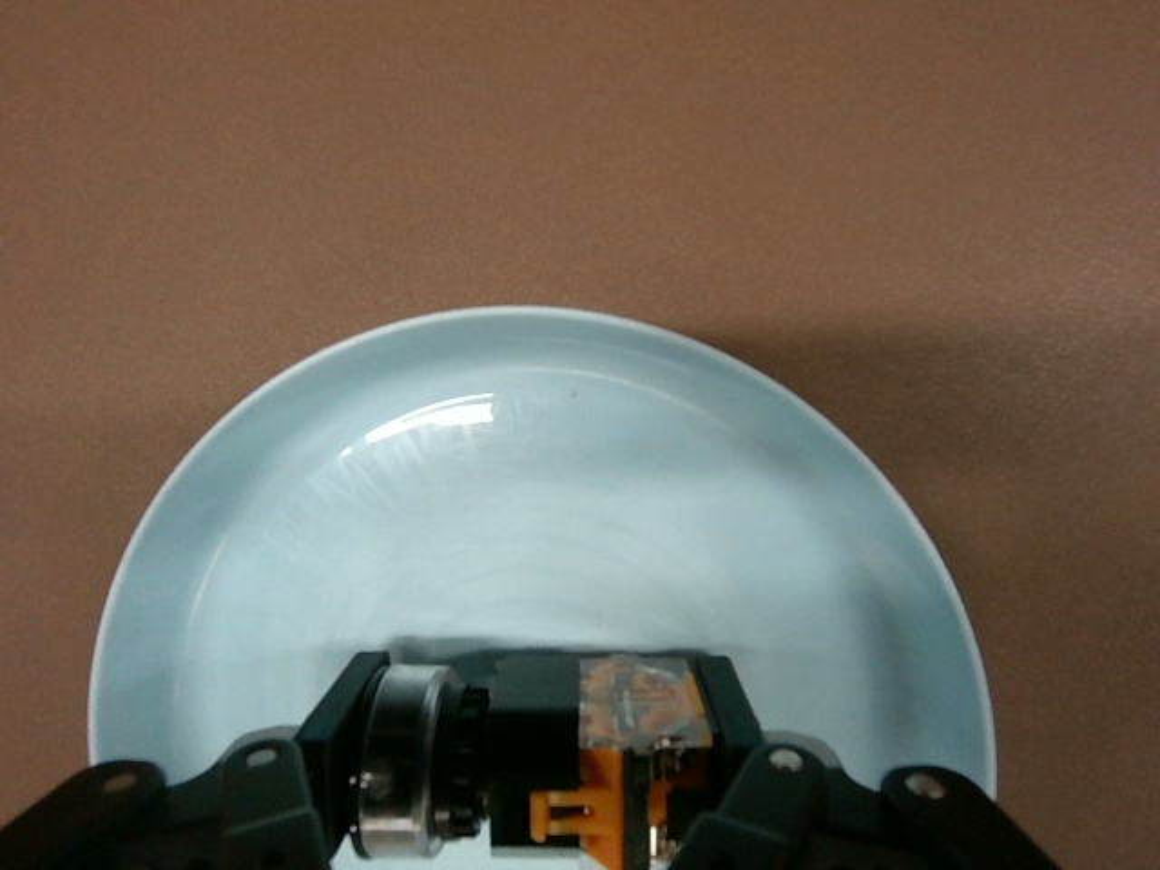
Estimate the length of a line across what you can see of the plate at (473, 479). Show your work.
Actual span ~ 16.2 cm
Edges: (132, 541), (936, 553)
Span in the image = sqrt((936 - 132)**2 + (553 - 541)**2) = 804 px
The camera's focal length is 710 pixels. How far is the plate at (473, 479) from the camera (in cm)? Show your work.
Depth = focal length * actual span / span in the image = 710 * 16.2 / 804 = 14.3 cm
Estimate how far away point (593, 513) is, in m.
0.15
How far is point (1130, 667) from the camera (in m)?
0.15
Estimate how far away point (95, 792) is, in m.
0.10
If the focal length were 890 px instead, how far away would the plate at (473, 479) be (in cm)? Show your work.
Depth = focal length * actual span / span in the image = 890 * 16.2 / 804 = 17.9 cm
